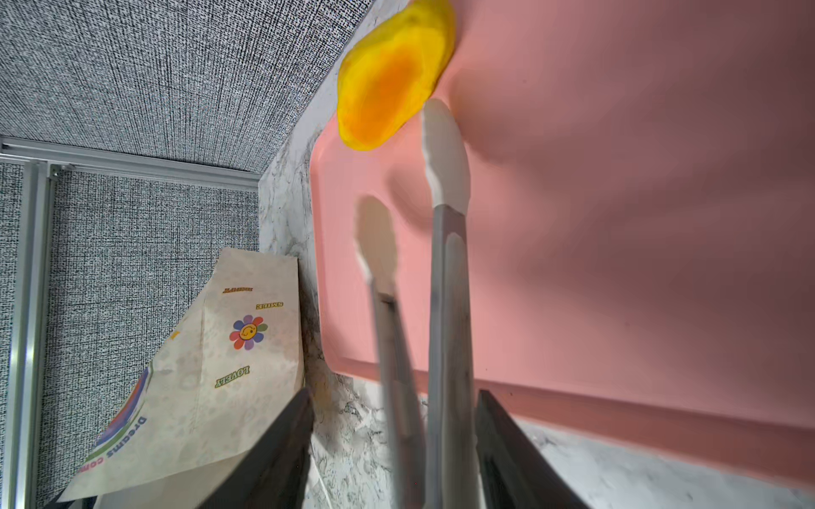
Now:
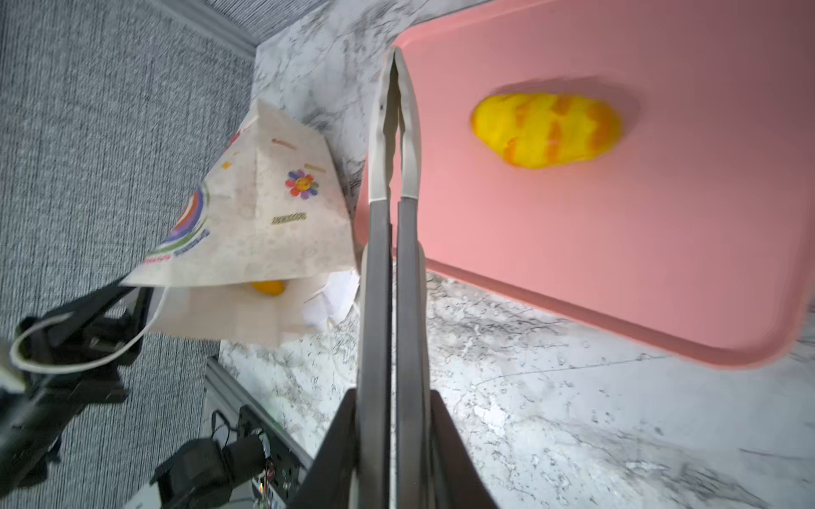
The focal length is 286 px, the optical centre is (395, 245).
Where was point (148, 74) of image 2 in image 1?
[175, 239]
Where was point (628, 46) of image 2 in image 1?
[520, 154]
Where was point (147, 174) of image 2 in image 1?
hidden
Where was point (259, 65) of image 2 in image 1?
[260, 200]
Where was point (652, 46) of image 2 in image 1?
[550, 151]
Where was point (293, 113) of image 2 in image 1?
[280, 243]
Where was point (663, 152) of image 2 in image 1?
[611, 326]
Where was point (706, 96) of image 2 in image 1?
[652, 229]
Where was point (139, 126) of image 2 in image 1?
[172, 284]
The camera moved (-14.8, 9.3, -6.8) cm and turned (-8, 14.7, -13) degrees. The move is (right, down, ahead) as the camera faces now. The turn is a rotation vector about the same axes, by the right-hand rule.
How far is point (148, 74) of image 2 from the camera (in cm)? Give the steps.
Same point in image 1: (175, 239)
Lens distortion: small, but non-square pixels can throw off triangulation
Depth ~ 57.9 cm
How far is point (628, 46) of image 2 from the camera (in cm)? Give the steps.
Same point in image 1: (520, 154)
Lens distortion: small, but non-square pixels can throw off triangulation
Depth ~ 22.8 cm
